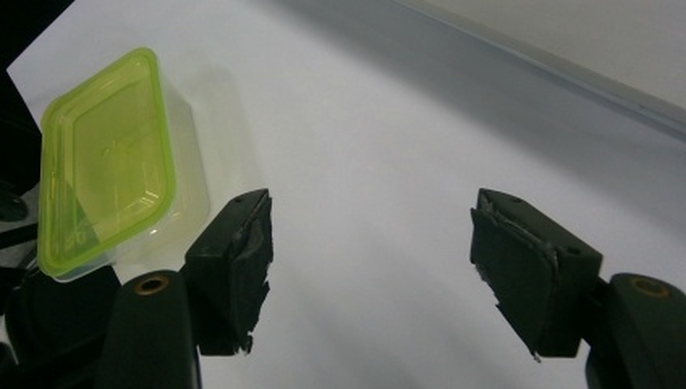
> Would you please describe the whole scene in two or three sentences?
Two dark gripper fingers with worn, ragged inner edges are held apart above a plain white surface. A clear plastic container with a translucent lid sits at the left of the view. Some dark objects are partly visible along the left edge.
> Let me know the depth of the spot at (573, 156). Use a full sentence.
Looking through the camera, the spot at (573, 156) is about 7.3in away.
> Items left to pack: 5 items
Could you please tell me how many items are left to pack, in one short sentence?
There are 5 items left to pack.
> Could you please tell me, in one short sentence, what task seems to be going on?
The gripper is open over a mostly bare surface and isn't holding anything, so the task isn't clear.
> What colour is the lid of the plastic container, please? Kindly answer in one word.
Green
